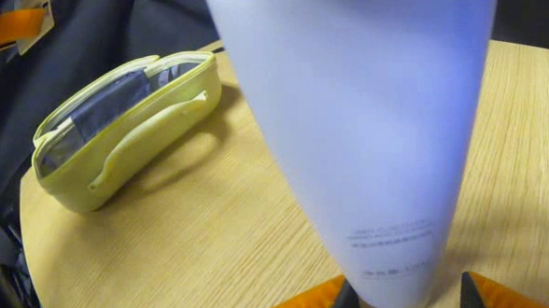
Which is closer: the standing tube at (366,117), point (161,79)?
the standing tube at (366,117)
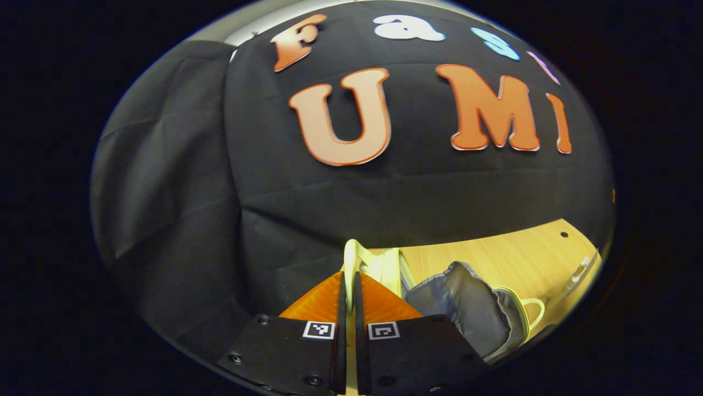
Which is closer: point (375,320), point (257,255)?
point (375,320)
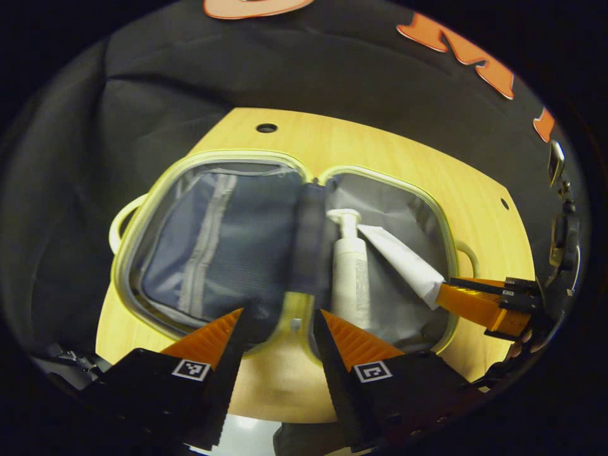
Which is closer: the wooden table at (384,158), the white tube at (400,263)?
the white tube
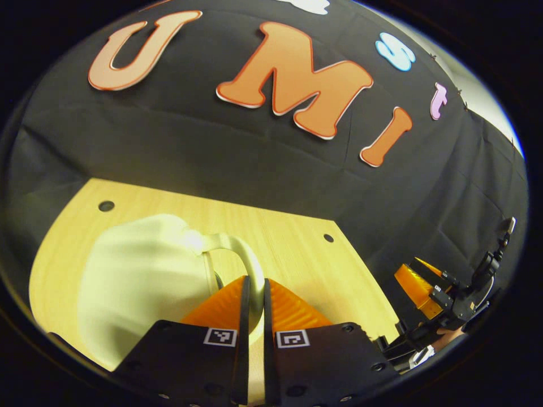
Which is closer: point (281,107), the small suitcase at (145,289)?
the small suitcase at (145,289)
